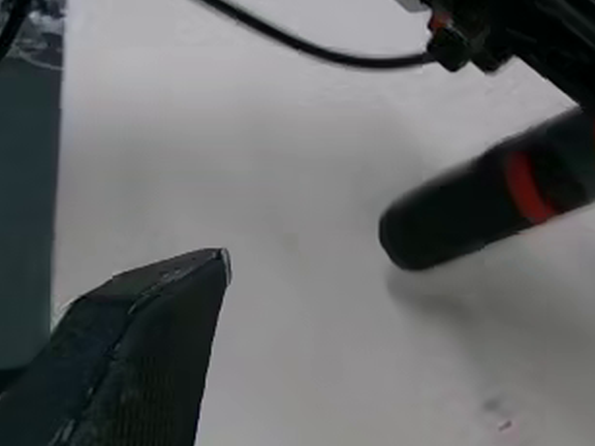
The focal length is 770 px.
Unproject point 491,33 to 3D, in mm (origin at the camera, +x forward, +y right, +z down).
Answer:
(221, 57, -56)

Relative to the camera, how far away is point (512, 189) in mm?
257

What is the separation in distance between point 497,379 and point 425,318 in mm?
39

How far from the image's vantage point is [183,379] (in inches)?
3.42

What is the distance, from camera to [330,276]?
0.337 metres

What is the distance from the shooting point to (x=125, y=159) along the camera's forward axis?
389 mm

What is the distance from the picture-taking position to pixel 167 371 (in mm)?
82

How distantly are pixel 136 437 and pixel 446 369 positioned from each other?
24.7 centimetres

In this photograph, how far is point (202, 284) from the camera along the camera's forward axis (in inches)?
3.74

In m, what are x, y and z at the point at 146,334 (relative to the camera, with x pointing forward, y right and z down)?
(0.077, -0.014, 0.011)

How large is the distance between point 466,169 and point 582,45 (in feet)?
0.272

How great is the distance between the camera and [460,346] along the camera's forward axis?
31.2 cm

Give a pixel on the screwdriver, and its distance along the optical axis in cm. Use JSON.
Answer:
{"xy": [576, 169], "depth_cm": 23.4}

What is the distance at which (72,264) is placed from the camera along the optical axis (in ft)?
1.128
